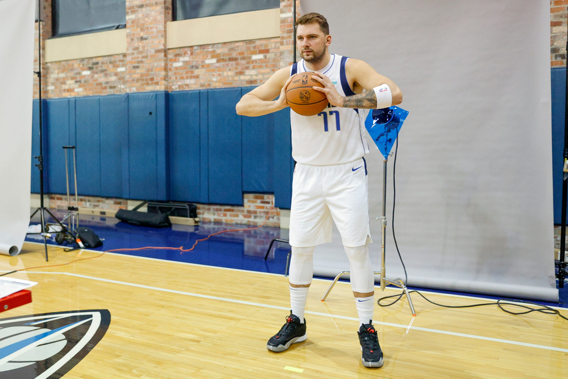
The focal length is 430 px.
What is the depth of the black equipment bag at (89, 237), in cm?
478.1
